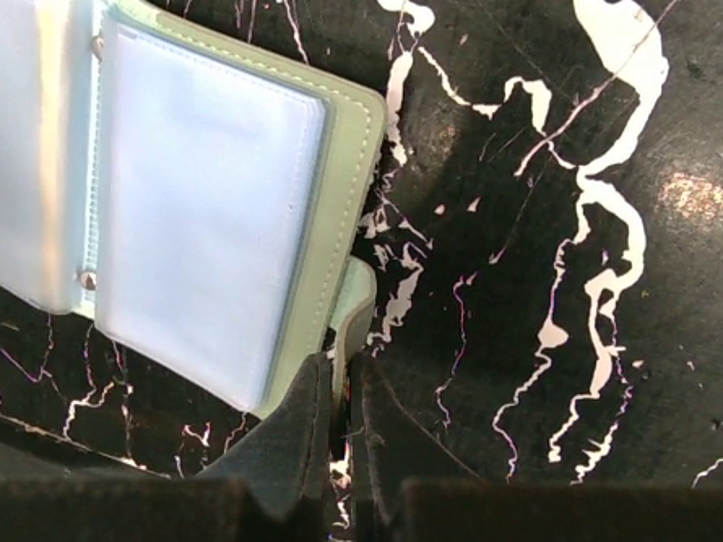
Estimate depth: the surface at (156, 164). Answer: Close to 0.161m.
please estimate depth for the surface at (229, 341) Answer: The depth is 0.174m.
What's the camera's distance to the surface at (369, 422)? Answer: The camera is 0.100m from the surface at (369, 422).
